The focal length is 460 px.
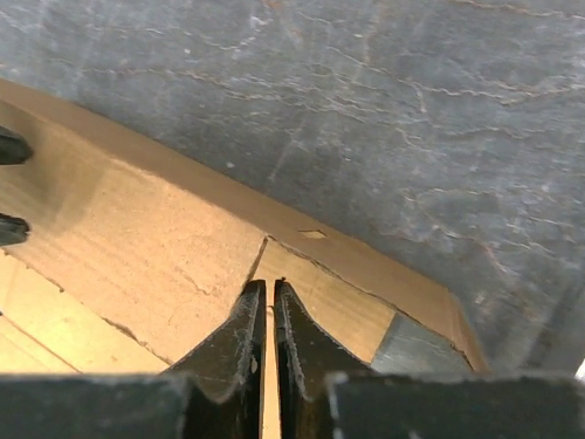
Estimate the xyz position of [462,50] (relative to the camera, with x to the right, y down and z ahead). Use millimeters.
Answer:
(69, -69, 191)

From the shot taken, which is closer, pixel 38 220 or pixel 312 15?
pixel 38 220

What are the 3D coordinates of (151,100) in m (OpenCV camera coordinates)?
(-0.074, -0.063, 0.240)

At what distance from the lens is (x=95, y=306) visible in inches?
5.60

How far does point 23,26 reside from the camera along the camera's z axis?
268mm

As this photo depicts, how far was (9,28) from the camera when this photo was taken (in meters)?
0.272

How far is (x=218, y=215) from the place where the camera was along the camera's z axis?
0.419 feet

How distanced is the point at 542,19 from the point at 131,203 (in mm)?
168

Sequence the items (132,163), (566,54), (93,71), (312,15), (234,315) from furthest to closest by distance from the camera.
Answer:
(93,71) → (312,15) → (566,54) → (132,163) → (234,315)

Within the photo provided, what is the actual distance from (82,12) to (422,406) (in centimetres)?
28.6

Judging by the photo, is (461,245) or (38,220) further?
(461,245)

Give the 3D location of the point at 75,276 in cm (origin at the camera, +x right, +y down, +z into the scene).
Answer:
(-7.1, 1.9, 14.5)

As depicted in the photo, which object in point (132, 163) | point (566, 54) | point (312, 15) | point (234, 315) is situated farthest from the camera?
point (312, 15)

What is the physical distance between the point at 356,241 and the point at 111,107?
153 mm

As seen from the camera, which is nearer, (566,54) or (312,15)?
(566,54)

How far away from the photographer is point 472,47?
190 millimetres

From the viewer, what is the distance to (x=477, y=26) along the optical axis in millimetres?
189

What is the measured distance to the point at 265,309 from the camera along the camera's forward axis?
0.122 meters

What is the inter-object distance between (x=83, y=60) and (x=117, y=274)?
0.553 feet

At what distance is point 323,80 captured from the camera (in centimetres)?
21.0

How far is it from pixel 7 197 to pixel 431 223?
0.163 metres

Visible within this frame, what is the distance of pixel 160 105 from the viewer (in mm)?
238

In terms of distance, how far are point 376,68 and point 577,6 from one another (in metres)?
0.077
